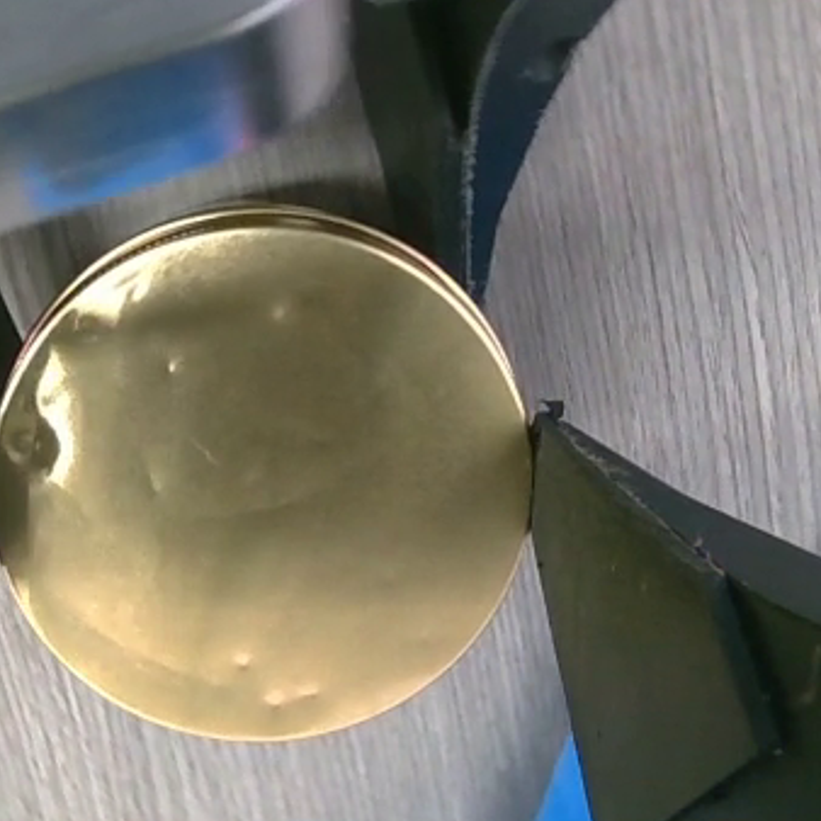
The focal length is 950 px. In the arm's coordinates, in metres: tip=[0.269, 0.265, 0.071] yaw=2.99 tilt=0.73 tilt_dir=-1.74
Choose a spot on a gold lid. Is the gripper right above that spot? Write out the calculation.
Gold lid: pixel (263, 472)
Spot straight below the gripper: (267, 446)
Offset right in the image ≈ -0.001 m
Offset up in the image ≈ -0.001 m
Image right, in the arm's axes = (cos(yaw), sin(yaw)) = (cos(2.99), sin(2.99)) = (-0.989, 0.151)
Image up, in the arm's axes = (-sin(yaw), cos(yaw)) = (-0.151, -0.989)
Move = offset right * image right + offset up * image up = -0.001 * (-0.989, 0.151) + (-0.001) * (-0.151, -0.989) = (0.001, 0.001) m
Goal = tip + move = (0.269, 0.265) + (0.001, 0.001) = (0.270, 0.266) m
Length of the move = sqrt(0.001^2 + 0.001^2) = 0.001 m
Lined up (within 0.02 m)? 0.001 < 0.02, so yes
